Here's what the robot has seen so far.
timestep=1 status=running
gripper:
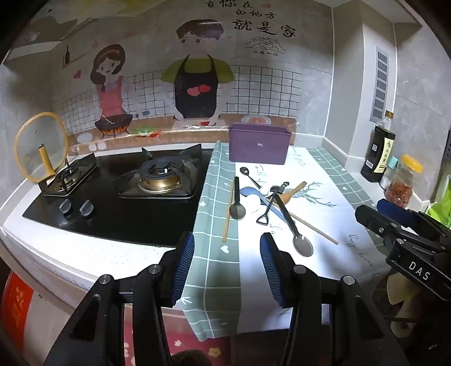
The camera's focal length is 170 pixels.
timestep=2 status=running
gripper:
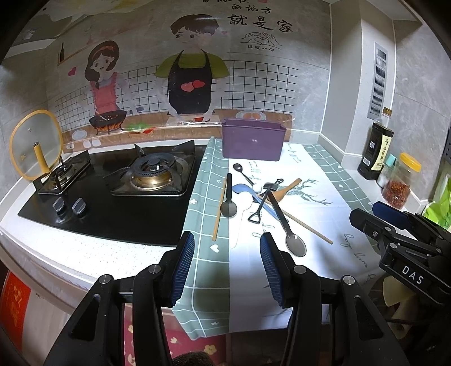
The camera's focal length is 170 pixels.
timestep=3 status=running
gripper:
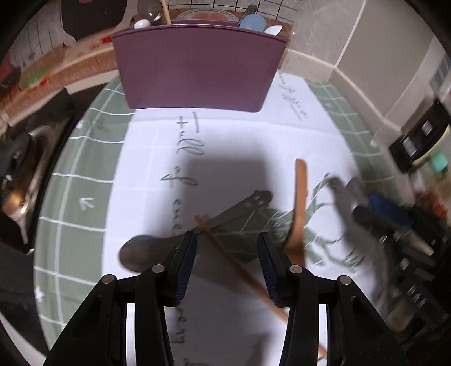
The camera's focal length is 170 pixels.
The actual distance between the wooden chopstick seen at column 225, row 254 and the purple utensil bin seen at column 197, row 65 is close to 18.0 cm.
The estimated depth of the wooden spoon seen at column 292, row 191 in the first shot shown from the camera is 40.6 cm.
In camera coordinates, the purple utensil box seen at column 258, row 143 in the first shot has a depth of 49.6 cm.
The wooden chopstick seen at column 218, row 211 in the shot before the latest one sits 33.9 cm from the camera.
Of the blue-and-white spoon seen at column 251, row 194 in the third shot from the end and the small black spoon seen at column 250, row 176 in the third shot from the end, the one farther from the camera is the small black spoon.
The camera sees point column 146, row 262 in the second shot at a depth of 24.2 cm.
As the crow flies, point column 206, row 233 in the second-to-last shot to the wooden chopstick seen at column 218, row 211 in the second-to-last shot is 6.3 cm.
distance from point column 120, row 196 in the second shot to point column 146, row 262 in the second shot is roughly 20.2 cm
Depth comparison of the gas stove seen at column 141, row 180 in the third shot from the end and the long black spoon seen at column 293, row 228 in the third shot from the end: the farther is the gas stove.
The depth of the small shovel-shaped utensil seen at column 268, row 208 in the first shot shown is 35.2 cm.
